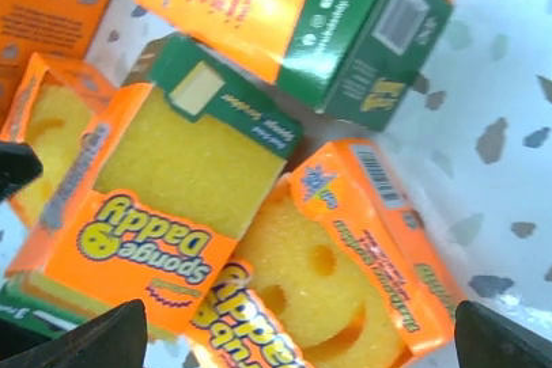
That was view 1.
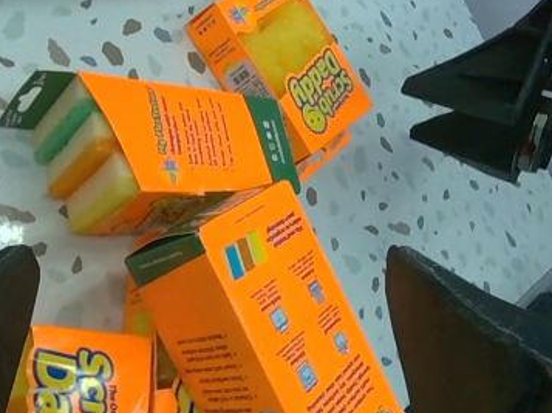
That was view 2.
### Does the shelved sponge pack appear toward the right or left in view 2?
Left

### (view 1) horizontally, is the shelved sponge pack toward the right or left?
Left

